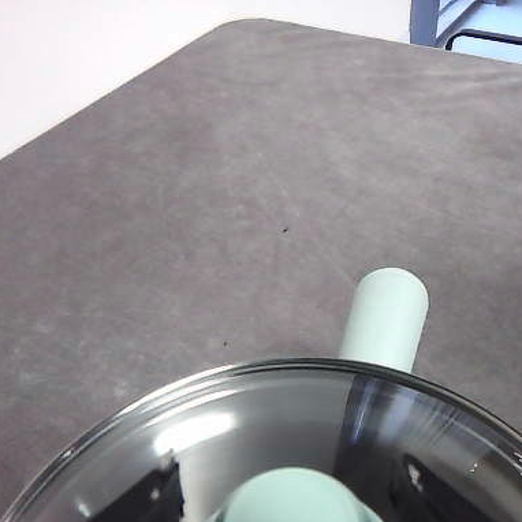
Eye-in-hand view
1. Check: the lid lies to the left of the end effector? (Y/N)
N.
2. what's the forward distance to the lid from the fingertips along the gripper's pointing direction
About 7.0 cm, forward only.
